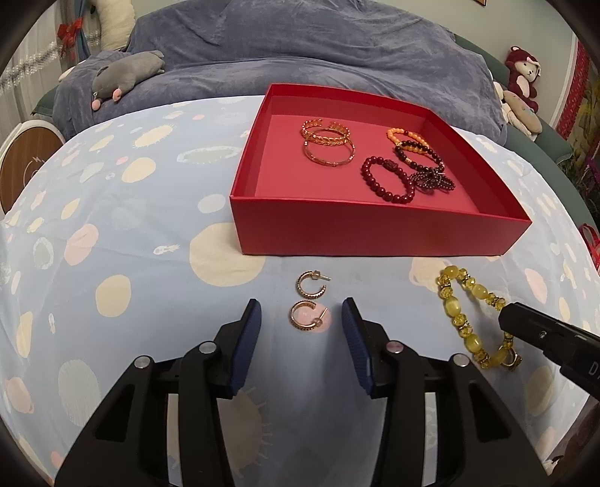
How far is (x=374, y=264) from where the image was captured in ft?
0.49

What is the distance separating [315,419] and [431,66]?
1439 millimetres

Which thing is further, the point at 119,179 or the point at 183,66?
the point at 183,66

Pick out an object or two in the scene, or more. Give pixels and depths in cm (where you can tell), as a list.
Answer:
- pale blue sheet (131,224): 15.7 cm
- grey plush animal (127,73)
- green seat (554,146)
- red box (375,232): 13.3 cm
- blue-grey velvety blanket (300,38)
- red bow (71,32)

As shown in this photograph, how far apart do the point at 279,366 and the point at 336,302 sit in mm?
50

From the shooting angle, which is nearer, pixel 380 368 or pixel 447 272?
pixel 380 368

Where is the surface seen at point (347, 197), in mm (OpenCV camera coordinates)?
(40, -39, 189)

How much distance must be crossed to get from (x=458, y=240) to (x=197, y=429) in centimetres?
18.2

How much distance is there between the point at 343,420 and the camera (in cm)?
9.1

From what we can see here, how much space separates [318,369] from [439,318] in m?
0.09

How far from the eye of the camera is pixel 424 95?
717 millimetres

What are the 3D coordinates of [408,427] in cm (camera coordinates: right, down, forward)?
(2.8, 4.8, 4.1)

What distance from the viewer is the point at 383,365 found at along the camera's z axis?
70 millimetres

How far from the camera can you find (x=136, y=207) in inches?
6.66

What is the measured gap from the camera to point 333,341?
11.8cm

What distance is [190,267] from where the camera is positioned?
13.9 cm

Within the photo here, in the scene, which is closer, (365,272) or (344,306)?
(344,306)

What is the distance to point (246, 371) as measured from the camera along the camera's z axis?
8.1 centimetres
